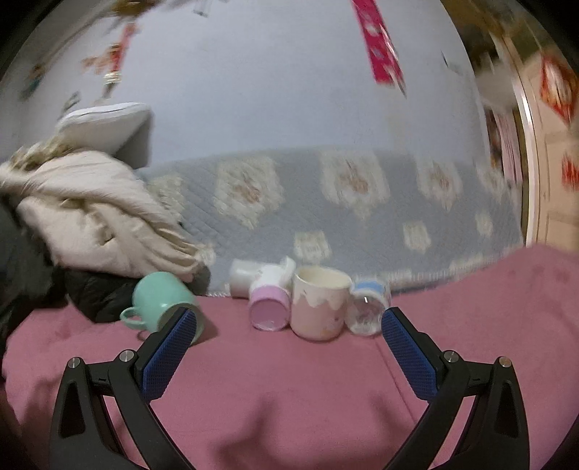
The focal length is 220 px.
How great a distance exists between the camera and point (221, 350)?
26.1cm

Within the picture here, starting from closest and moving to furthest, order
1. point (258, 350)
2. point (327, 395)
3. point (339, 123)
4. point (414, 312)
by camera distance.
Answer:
point (327, 395)
point (258, 350)
point (414, 312)
point (339, 123)

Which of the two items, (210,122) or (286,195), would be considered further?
(210,122)

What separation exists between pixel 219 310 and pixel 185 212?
33.3cm

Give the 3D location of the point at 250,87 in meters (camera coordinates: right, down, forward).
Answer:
(-0.129, -0.514, 0.592)

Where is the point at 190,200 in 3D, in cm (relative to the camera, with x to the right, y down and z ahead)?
(-27.9, -12.1, 57.5)

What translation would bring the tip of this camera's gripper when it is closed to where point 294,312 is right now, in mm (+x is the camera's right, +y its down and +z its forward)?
(6, 61, 175)

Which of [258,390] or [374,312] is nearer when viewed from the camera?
[258,390]

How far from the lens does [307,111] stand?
0.60 meters

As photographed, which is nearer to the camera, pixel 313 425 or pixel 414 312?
pixel 313 425

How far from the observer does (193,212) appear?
57.3 centimetres

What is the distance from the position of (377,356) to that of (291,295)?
16.1 cm

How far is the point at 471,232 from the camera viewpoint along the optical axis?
50.5cm

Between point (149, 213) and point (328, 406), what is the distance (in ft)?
1.43

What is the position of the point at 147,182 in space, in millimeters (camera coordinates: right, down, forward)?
(-449, -196, 582)

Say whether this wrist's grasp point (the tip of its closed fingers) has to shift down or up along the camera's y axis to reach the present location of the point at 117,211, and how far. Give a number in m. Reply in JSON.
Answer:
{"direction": "up", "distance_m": 0.098}

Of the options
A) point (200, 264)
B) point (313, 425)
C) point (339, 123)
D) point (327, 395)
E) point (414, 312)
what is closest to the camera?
point (313, 425)

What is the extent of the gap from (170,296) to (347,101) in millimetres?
711

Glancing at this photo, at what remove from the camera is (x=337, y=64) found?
0.56 meters

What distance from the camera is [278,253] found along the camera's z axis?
0.54m

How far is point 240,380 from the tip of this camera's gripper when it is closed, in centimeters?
15.7

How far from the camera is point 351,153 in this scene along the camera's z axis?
554 mm

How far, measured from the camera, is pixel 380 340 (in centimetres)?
30.3

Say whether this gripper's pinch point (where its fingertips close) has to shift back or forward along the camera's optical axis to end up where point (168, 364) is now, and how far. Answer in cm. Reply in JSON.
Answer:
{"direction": "back", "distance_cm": 5.6}

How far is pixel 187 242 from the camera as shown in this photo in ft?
1.52

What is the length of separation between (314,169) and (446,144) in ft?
1.72

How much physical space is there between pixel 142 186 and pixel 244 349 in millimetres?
411
